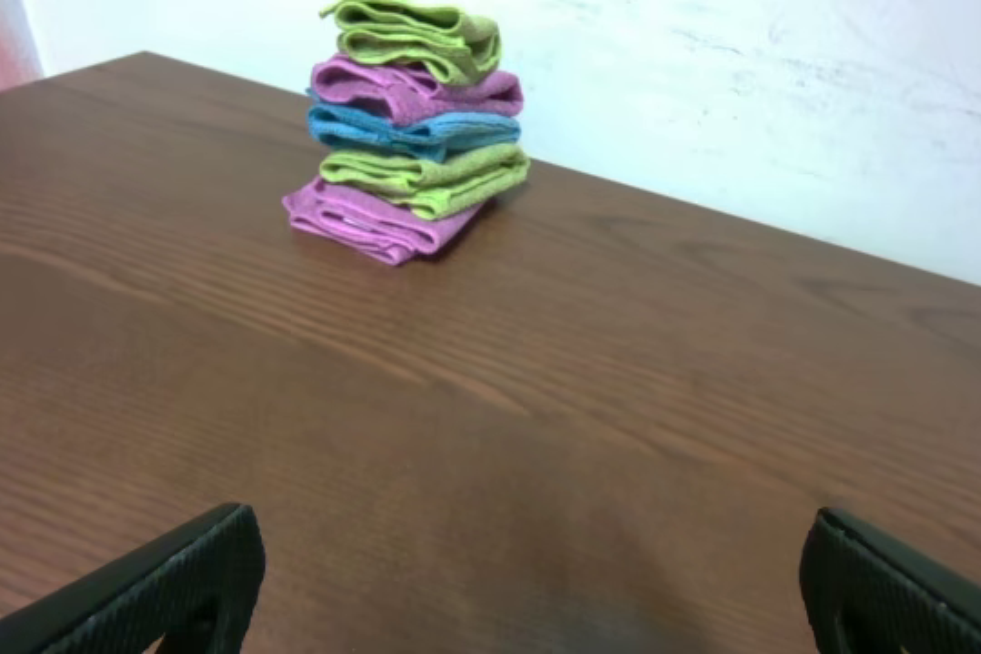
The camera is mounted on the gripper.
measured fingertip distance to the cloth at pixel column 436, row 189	0.36 m
